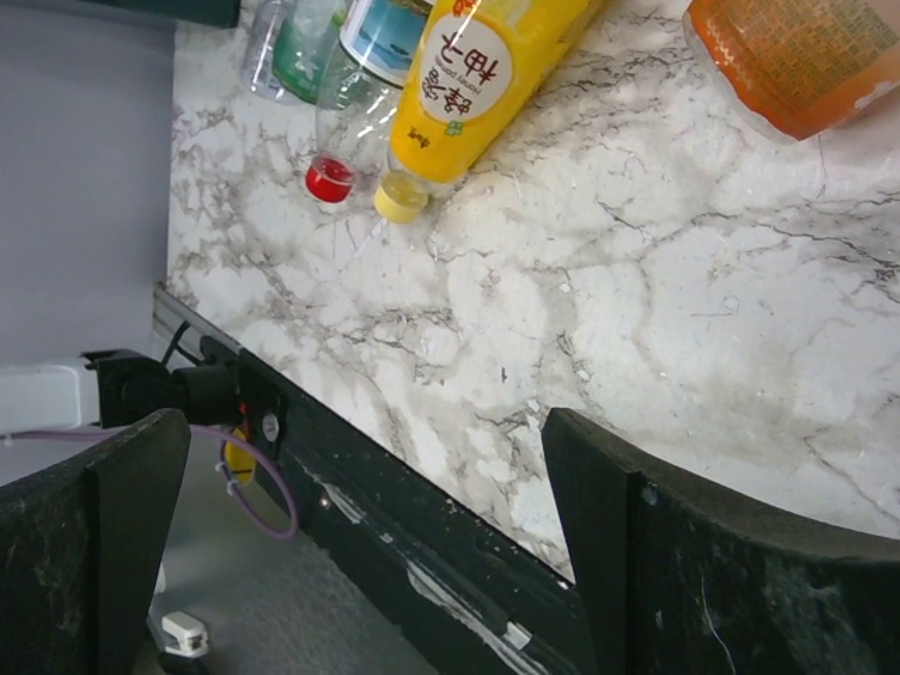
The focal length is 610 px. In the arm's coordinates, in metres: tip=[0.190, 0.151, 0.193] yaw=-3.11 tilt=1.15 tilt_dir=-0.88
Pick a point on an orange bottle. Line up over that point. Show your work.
Orange bottle: at (809, 56)
Going straight down, the gripper lands at: (716, 365)
Gap right in the image ≈ 0.051 m
Gap up in the image ≈ 0.098 m
Image right, in the arm's axes = (cos(yaw), sin(yaw)) = (cos(-3.11), sin(-3.11)) = (-1.000, -0.032)
Image up, in the arm's axes = (-sin(yaw), cos(yaw)) = (0.032, -1.000)
Move = gap right × image right + gap up × image up = 0.051 × (-1.000, -0.032) + 0.098 × (0.032, -1.000) = (-0.048, -0.100) m
New position = tip + move = (0.190, 0.151) + (-0.048, -0.100) = (0.142, 0.051) m
Distance to move = √((-0.048)² + (-0.100)²) = 0.111 m
Lined up before the move (within 0.02 m)? 0.111 ≥ 0.02, so no
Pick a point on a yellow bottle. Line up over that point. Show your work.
Yellow bottle: at (495, 45)
Going straight down, the gripper lands at: (716, 365)
Gap right in the image ≈ -0.074 m
Gap up in the image ≈ 0.141 m
Image right, in the arm's axes = (cos(yaw), sin(yaw)) = (cos(-3.11), sin(-3.11)) = (-1.000, -0.032)
Image up, in the arm's axes = (-sin(yaw), cos(yaw)) = (0.032, -1.000)
Move = gap right × image right + gap up × image up = -0.074 × (-1.000, -0.032) + 0.141 × (0.032, -1.000) = (0.079, -0.139) m
New position = tip + move = (0.190, 0.151) + (0.079, -0.139) = (0.269, 0.012) m
Distance to move = √(0.079² + (-0.139)²) = 0.160 m
Lined up before the move (within 0.02 m)? 0.160 ≥ 0.02, so no
